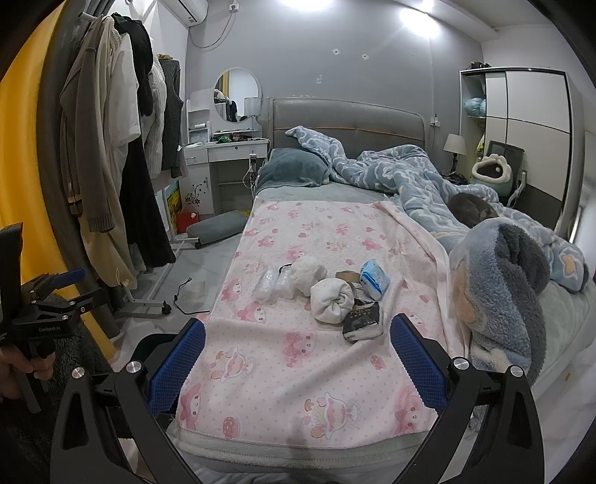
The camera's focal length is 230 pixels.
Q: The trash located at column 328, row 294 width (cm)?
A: 6.5 centimeters or so.
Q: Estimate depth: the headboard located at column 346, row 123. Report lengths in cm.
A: The headboard located at column 346, row 123 sits about 172.1 centimeters away.
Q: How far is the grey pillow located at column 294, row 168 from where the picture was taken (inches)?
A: The camera is 47.7 inches from the grey pillow located at column 294, row 168.
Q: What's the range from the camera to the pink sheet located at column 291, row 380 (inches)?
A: The pink sheet located at column 291, row 380 sits about 9.4 inches away.
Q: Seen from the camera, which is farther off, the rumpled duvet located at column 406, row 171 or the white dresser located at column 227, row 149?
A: The white dresser, it's more distant.
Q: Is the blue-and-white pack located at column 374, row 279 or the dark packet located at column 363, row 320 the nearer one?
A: The dark packet is nearer the lens.
